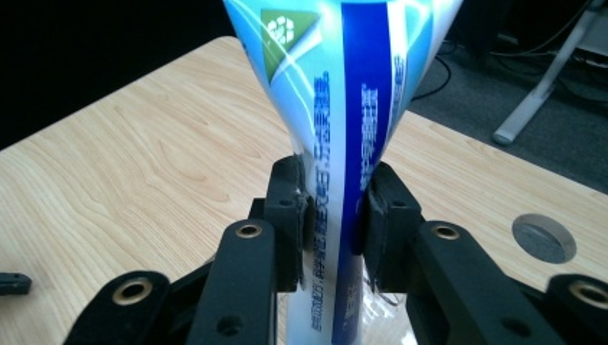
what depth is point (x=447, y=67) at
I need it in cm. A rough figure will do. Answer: 154 cm
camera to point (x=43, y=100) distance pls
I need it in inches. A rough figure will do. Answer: 23 in
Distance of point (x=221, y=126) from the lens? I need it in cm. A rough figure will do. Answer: 40 cm
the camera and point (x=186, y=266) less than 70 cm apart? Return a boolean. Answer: true
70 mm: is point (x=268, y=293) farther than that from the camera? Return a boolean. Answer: false
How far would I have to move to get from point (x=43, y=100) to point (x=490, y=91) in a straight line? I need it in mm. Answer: 1587 mm
